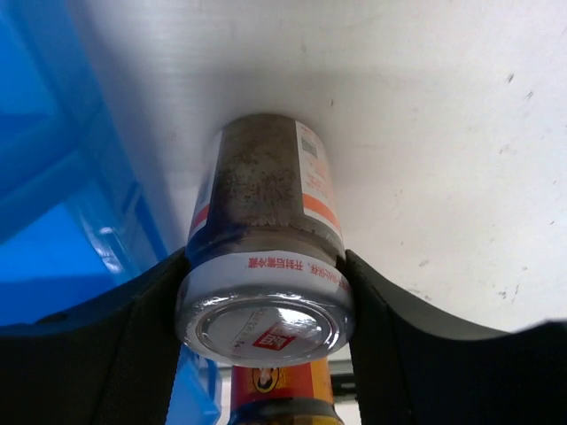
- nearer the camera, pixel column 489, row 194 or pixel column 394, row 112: pixel column 394, row 112
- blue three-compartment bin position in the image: column 63, row 195
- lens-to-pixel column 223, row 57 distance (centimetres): 14.2
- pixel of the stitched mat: stitched mat not found
